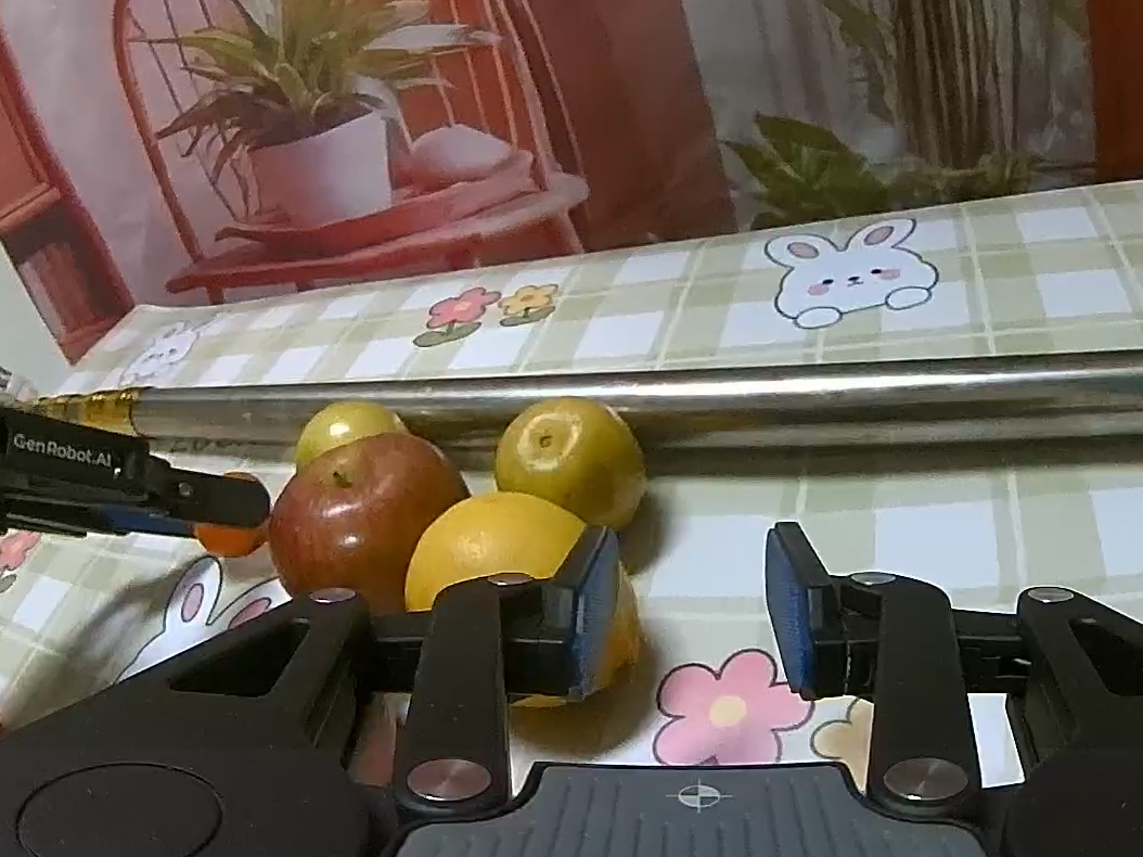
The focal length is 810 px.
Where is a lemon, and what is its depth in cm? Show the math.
Position in the image: (573, 453)
Endpoints: (506, 429), (647, 485)
Size in pixels = √((647 − 506)² + (485 − 429)²) = 152 px
Actual size ≈ 4.6 cm
Depth = focal length × actual size / size in pixels = 810 × 4.6 / 152 = 24.5 cm
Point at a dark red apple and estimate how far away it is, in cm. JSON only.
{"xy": [349, 516], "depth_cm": 21.4}
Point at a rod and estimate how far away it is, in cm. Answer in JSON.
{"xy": [898, 405], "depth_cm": 24.1}
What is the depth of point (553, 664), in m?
0.095
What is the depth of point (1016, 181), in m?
0.567
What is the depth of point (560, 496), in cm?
23.1
